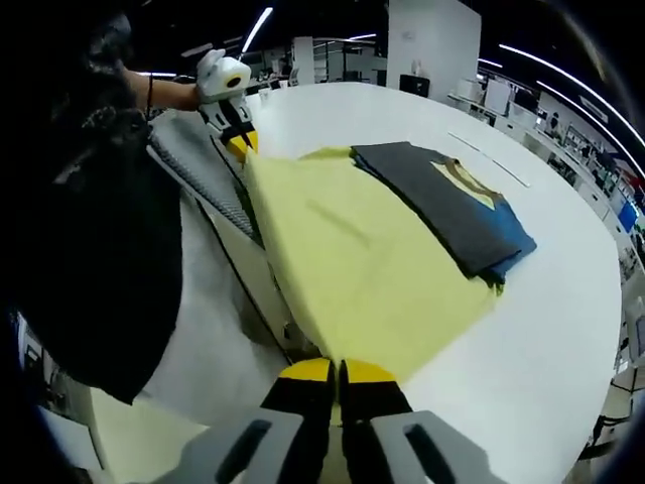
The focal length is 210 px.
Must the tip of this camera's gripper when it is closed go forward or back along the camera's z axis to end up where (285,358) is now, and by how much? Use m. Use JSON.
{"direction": "forward", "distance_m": 0.024}

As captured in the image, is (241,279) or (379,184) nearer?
(241,279)

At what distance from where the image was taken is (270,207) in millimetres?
178

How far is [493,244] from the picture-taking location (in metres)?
0.21

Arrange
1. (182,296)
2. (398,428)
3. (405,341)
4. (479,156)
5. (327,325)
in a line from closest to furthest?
(398,428)
(327,325)
(405,341)
(182,296)
(479,156)

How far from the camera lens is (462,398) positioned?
12.3cm

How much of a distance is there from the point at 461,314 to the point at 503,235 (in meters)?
0.15

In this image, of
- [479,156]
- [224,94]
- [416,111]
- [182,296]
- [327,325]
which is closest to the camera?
[327,325]

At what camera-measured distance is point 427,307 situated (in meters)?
0.17

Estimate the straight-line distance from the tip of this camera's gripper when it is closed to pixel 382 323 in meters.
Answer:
0.04

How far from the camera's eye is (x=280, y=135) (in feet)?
1.48

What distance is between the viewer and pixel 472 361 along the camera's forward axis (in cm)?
14.2

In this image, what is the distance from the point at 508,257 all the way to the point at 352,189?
226 mm

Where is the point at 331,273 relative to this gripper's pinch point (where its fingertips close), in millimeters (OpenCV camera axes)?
(-14, -44, 50)

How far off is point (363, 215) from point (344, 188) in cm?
6.3

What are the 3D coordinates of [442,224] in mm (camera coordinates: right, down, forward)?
(136, -44, 238)

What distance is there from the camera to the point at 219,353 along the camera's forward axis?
15.1 cm

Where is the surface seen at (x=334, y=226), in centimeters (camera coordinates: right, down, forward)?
(0.0, -3.5, 21.9)

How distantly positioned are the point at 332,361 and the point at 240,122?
33.9 cm

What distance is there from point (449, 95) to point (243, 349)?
10.134ft

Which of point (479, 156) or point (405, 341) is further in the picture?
point (479, 156)

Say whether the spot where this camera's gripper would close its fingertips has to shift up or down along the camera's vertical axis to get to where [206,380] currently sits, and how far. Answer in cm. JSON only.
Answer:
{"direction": "down", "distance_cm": 4.6}

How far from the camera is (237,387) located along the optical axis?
134mm

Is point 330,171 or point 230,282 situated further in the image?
point 330,171

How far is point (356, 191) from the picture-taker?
273 millimetres

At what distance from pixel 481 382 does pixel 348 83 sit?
202.8 centimetres

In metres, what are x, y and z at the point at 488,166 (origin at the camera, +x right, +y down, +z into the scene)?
(0.368, -0.221, 0.373)
